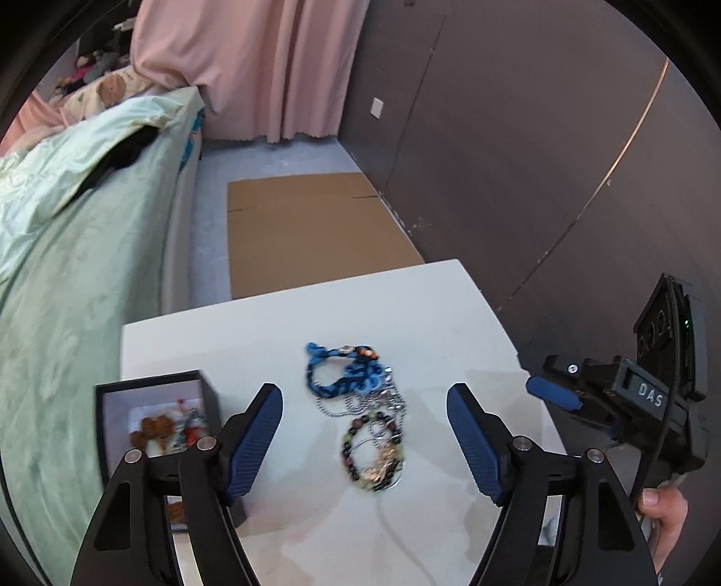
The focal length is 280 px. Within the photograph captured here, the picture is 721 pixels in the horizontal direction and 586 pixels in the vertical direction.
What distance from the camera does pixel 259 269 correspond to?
0.852 m

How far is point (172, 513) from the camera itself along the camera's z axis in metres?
0.134

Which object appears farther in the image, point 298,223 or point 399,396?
point 298,223

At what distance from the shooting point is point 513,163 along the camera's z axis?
21.99 inches

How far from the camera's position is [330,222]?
103.7cm

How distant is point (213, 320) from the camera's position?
255mm

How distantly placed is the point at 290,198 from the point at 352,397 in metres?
1.054

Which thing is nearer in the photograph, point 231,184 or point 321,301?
point 321,301

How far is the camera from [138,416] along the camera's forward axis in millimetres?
178

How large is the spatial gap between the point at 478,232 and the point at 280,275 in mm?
625

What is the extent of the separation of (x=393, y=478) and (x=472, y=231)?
741 millimetres

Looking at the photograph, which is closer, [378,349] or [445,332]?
[378,349]

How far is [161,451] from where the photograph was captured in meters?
0.164

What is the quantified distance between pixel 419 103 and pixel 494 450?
1.097 meters

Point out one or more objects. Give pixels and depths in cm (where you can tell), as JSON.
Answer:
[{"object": "black jewelry box", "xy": [155, 432], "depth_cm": 16.7}, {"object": "dark beaded bracelet", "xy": [371, 448]}, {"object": "green cover", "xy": [76, 270]}, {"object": "dark wall", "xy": [517, 157], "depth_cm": 54.0}, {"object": "white table", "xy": [428, 310], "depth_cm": 31.8}, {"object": "silver chain", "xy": [383, 400]}]

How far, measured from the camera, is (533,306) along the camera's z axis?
24.34 inches

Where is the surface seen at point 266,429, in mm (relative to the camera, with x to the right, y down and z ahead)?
(-37, 44, 94)

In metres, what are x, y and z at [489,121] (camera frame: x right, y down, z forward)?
(0.350, -0.529, 0.571)
